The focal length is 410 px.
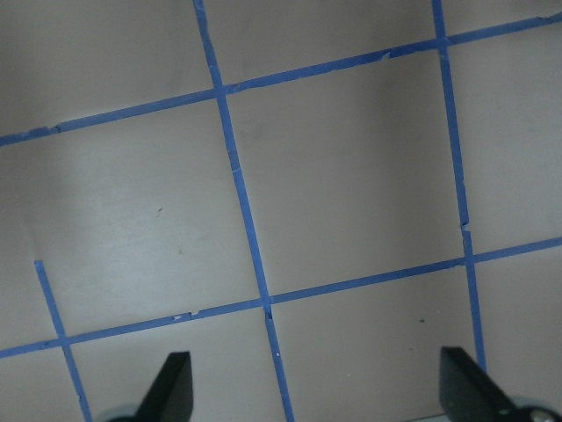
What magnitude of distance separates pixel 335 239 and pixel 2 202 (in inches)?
14.76

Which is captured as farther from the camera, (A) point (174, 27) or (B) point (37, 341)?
(B) point (37, 341)

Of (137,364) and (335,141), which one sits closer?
(335,141)

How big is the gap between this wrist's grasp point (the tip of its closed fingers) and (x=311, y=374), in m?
0.360

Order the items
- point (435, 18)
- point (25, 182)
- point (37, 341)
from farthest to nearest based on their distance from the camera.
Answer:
point (37, 341) → point (25, 182) → point (435, 18)

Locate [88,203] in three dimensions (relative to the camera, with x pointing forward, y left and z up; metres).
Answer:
(0.453, 0.216, 0.008)

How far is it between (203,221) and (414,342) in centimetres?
28.5

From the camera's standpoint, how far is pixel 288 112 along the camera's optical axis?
0.436m

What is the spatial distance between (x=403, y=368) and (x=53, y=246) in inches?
17.03

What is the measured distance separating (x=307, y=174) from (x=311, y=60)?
119 millimetres

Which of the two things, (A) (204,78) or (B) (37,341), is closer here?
(A) (204,78)

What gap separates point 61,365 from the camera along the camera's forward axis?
48.9 centimetres

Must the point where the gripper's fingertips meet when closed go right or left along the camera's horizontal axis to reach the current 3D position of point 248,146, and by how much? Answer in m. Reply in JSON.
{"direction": "left", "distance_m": 0.048}

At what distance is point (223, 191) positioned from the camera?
1.480 feet

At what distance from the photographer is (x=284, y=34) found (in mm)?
421

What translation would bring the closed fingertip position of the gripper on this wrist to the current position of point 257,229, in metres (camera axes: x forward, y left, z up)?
(0.299, 0.040, 0.036)

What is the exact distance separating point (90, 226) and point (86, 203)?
0.026 meters

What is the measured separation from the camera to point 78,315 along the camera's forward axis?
47.7cm

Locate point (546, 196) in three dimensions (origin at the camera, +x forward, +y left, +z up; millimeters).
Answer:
(452, -293, 16)

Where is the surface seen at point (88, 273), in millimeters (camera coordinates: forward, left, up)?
(468, 223, -72)

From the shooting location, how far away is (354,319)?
47.8cm

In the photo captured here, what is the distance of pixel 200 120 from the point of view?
437 millimetres

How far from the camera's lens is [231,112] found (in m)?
0.436

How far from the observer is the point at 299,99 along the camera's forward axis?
1.421 ft

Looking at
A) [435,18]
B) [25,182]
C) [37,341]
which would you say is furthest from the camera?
[37,341]

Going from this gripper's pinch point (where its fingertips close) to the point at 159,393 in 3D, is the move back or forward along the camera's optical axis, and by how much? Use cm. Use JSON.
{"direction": "back", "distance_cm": 4.4}

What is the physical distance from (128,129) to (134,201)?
78 millimetres
